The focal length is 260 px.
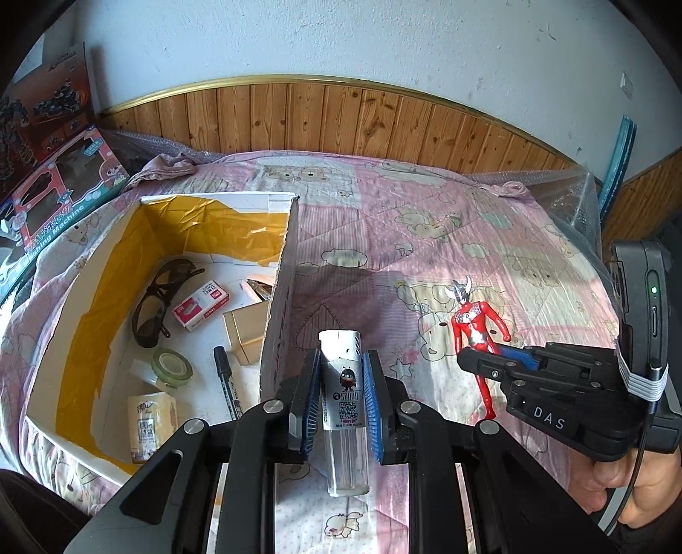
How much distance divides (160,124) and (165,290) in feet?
1.852

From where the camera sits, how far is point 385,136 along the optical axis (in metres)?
0.598

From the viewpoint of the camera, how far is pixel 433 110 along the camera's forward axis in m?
0.534

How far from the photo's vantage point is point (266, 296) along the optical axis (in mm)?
305

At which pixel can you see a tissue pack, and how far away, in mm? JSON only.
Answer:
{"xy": [151, 422], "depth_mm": 181}

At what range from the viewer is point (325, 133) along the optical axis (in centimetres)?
58.8

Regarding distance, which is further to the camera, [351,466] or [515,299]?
[515,299]

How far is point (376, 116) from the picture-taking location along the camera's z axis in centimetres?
55.5

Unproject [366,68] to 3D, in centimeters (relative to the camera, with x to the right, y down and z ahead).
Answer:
(6.0, -52.6, 45.9)

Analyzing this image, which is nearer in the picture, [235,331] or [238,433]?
[238,433]

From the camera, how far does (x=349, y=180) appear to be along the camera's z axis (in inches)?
22.48

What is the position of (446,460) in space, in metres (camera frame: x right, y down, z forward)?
(0.027, 0.044, 0.053)

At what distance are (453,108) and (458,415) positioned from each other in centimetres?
69.6

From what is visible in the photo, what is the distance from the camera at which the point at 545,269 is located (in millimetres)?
463

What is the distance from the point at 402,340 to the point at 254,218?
23.7 cm

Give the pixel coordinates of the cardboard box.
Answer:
[279, 307]

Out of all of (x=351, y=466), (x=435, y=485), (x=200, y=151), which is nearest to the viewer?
(x=435, y=485)

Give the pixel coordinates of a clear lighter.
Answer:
(344, 409)

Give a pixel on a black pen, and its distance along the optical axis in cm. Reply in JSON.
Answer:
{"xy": [226, 384], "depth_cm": 23.9}

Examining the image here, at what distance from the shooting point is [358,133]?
59.2 cm

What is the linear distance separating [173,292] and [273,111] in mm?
504

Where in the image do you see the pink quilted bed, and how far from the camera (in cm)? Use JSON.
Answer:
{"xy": [426, 239], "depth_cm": 44.9}
